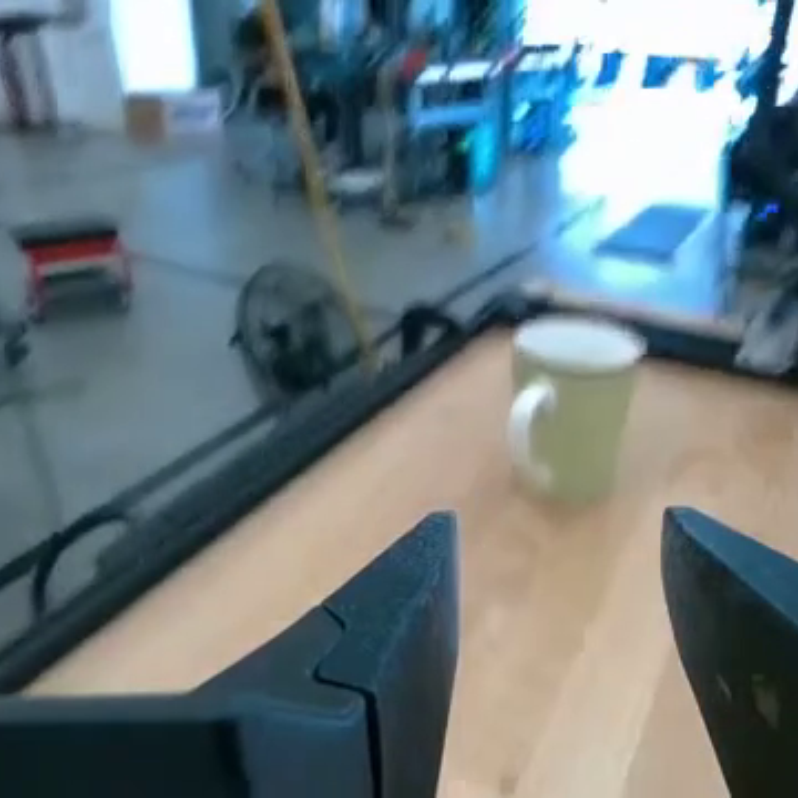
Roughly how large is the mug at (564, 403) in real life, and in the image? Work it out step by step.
Actual span ≈ 13.7 cm
Endpoints: (543, 492), (586, 318)
Span in the image = √((586 − 543)² + (492 − 318)²) = 179 px
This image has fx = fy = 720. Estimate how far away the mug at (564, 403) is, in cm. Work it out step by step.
Distance from the camera = focal length × actual span ÷ span in the image = 720 × 13.7 ÷ 179 = 55.1 cm
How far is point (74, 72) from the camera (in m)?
5.078
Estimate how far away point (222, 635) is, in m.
0.414
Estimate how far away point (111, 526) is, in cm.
151.4
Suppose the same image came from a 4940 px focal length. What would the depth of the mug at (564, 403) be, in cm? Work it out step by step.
Distance from the camera = focal length × actual span ÷ span in the image = 4940 × 13.7 ÷ 179 = 378.1 cm
